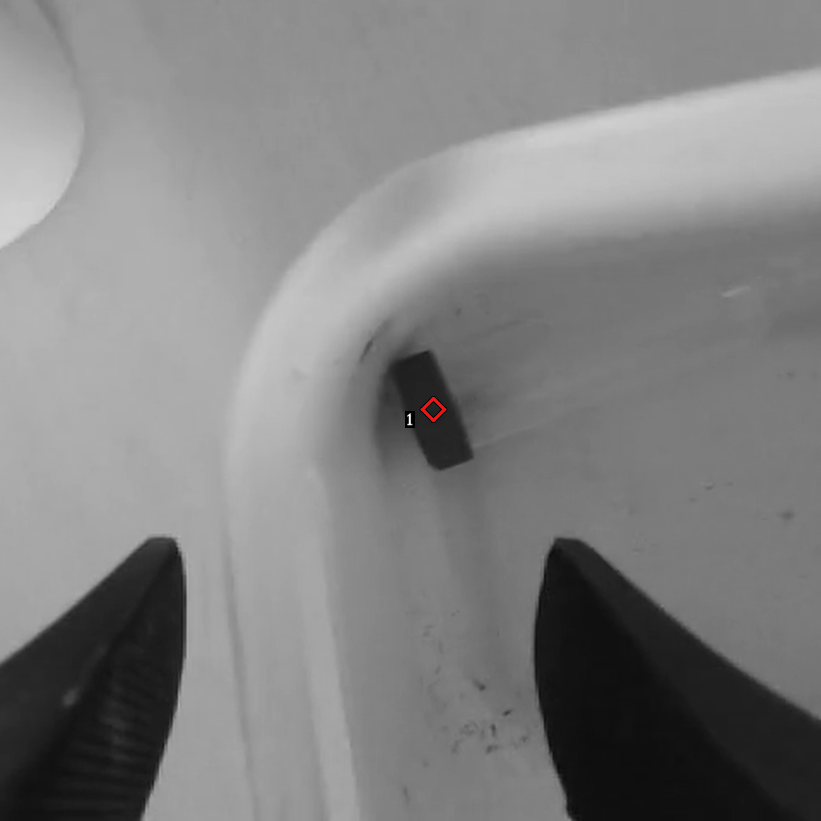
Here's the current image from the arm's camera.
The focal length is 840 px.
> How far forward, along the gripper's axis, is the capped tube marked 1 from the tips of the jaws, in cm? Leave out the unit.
12.4
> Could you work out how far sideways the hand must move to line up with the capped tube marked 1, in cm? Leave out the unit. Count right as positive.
2.0
